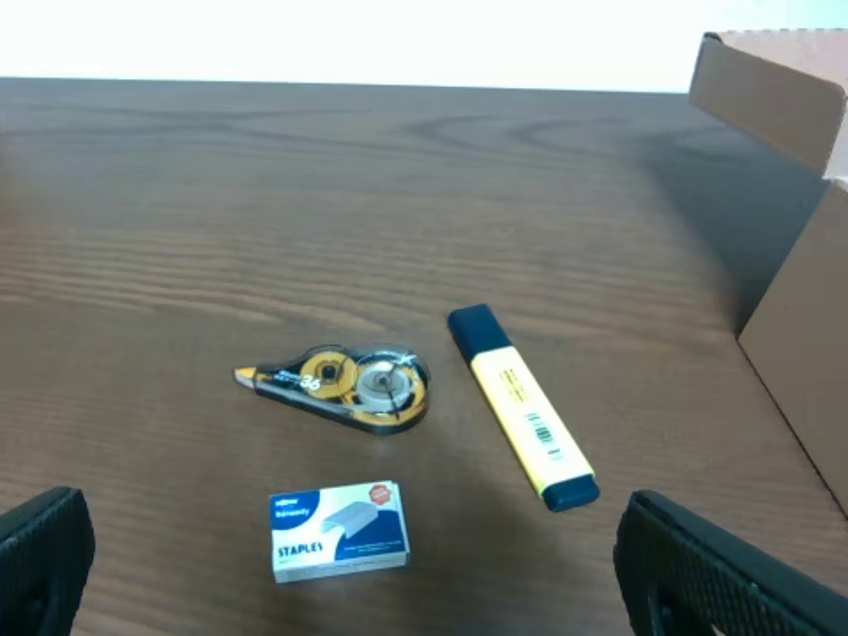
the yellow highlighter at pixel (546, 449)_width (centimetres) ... 2.5
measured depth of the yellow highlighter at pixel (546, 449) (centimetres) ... 24.7
